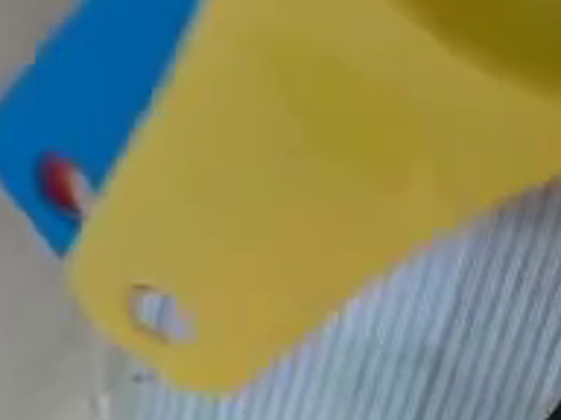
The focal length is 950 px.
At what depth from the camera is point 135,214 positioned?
0.130 metres

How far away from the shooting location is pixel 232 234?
125 mm

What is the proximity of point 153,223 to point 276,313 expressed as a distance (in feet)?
0.064

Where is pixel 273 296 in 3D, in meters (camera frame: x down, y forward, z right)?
(0.011, 0.127, 0.000)

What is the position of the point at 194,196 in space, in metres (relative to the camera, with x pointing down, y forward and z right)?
(-0.001, 0.125, -0.010)

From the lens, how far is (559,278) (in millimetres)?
174

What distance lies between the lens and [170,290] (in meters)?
0.134

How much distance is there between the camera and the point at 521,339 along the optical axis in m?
0.179

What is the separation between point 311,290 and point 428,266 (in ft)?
0.201

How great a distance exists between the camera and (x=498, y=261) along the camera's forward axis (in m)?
0.177

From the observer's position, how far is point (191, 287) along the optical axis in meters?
0.133

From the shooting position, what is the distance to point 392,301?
0.185 metres

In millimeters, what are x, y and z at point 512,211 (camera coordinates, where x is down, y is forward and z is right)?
(0, 174, 43)

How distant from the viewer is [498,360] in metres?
0.181
